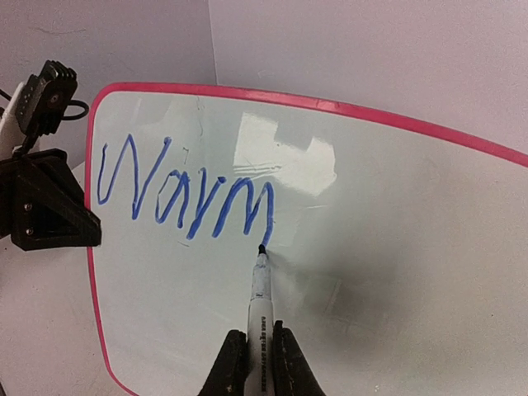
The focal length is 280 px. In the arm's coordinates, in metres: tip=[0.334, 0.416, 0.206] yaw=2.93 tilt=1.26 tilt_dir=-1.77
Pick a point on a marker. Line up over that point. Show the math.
Marker: pixel (260, 289)
Spot straight below the gripper: (264, 340)
Error right in the image ~ -0.001 m
Error up in the image ~ 0.024 m
Image right, in the arm's axes = (cos(yaw), sin(yaw)) = (cos(2.93), sin(2.93)) = (-0.978, 0.210)
Image up, in the arm's axes = (-sin(yaw), cos(yaw)) = (-0.210, -0.978)
Move = error right * image right + error up * image up = -0.001 * (-0.978, 0.210) + 0.024 * (-0.210, -0.978) = (-0.004, -0.024) m
New position = tip + move = (0.334, 0.416) + (-0.004, -0.024) = (0.330, 0.392) m
Distance to move = sqrt((-0.004)**2 + (-0.024)**2) = 0.024 m
Already lined up (within 0.02 m)? 0.024 >= 0.02, so no
